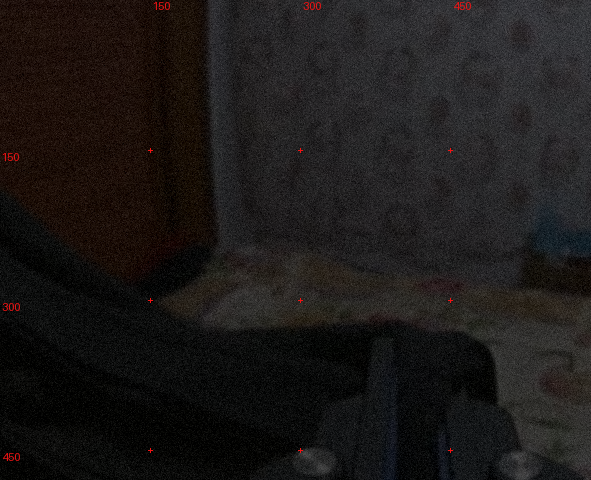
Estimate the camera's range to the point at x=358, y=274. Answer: Roughly 1.60m.
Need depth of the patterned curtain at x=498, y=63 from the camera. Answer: Roughly 1.88m.
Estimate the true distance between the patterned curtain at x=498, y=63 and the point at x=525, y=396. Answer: Roughly 1.35m.
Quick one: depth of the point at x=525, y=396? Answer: Roughly 1.00m.
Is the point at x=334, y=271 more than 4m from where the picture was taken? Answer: Nope.
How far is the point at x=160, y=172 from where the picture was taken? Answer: Roughly 1.52m.
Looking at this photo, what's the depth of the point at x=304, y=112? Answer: Roughly 2.30m.
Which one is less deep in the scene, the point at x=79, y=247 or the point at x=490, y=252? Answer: The point at x=79, y=247.
